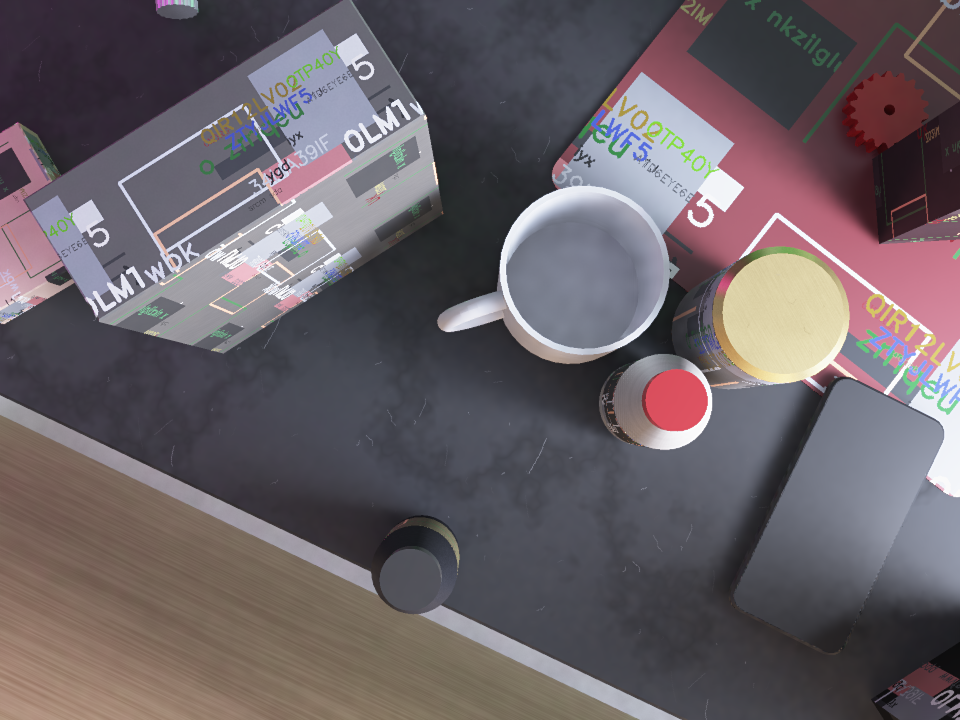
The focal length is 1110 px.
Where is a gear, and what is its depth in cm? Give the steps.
Location: (884, 111)
Edge pixels: (846, 134), (914, 88)
Apparent size = √((914 - 846)² + (134 - 88)²) = 82 px
Actual size ≈ 4.6 cm
Depth = focal length · actual size / apparent size = 1110 · 4.6 / 82 = 62.3 cm
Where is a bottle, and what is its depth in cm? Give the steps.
Location: (416, 565)
Edge pixels: (379, 545), (454, 583)
Apparent size = √((454 - 379)² + (583 - 545)²) = 84 px
Actual size ≈ 4.3 cm
Depth = focal length · actual size / apparent size = 1110 · 4.3 / 84 = 56.8 cm
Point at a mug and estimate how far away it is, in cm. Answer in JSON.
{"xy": [574, 277], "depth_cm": 64.9}
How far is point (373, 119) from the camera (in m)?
0.442
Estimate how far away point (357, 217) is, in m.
0.535
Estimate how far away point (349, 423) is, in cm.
65.0
